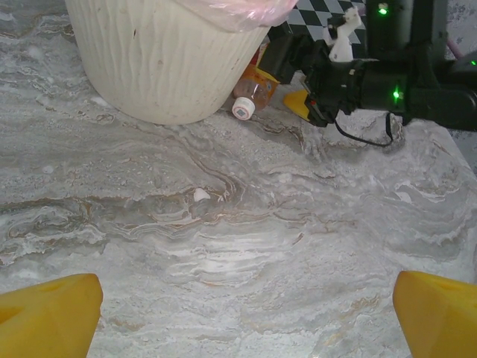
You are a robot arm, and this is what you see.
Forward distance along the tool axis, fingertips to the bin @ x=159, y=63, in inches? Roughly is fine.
10 in forward.

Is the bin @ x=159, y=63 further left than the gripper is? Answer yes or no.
Yes.

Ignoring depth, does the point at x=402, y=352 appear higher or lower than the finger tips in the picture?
Lower.

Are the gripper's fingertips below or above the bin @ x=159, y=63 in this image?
Below.

